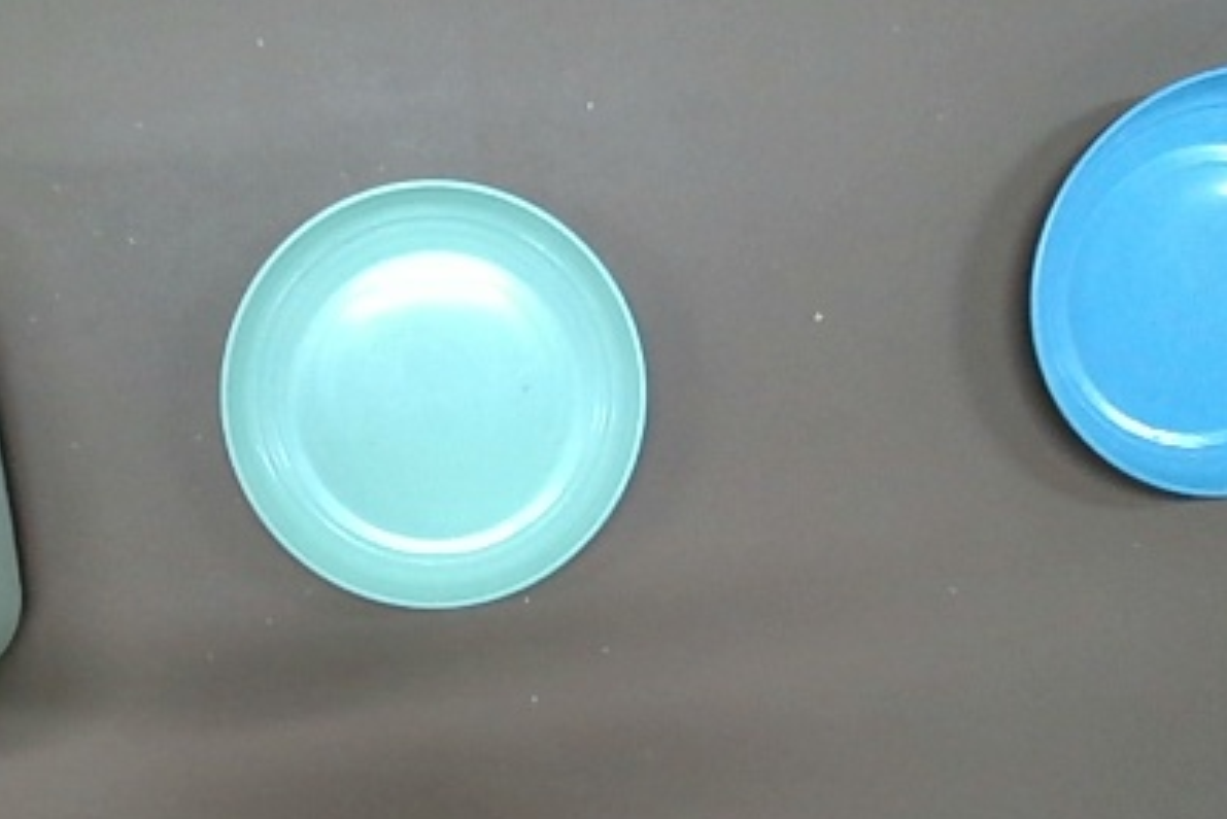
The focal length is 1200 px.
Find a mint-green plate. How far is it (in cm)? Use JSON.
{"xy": [434, 363], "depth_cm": 57.5}
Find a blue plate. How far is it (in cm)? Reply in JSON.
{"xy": [1225, 295], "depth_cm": 57.1}
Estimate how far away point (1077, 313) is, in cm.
57.2
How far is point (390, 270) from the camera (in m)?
0.565
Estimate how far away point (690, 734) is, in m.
0.616
